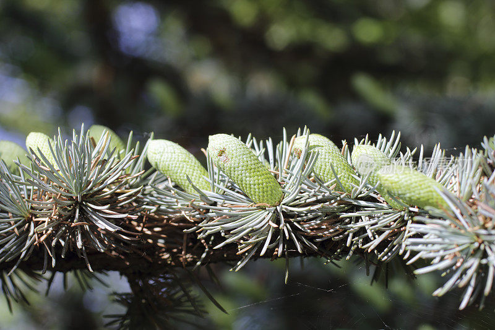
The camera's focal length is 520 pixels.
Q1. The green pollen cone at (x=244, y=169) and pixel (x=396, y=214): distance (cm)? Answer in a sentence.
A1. Taking depth into account, the green pollen cone at (x=244, y=169) and pixel (x=396, y=214) are 6.2cm apart.

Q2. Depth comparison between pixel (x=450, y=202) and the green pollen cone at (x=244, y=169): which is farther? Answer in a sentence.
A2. Of pixel (x=450, y=202) and the green pollen cone at (x=244, y=169), the one farther from the camera is the green pollen cone at (x=244, y=169).

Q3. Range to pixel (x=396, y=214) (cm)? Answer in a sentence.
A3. The camera is separated from pixel (x=396, y=214) by 20.1cm.

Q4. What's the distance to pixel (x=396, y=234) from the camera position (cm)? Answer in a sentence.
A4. Pixel (x=396, y=234) lies at roughly 20.8cm from the camera.

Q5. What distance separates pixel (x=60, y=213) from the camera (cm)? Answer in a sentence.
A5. The depth at pixel (x=60, y=213) is 21.7cm.

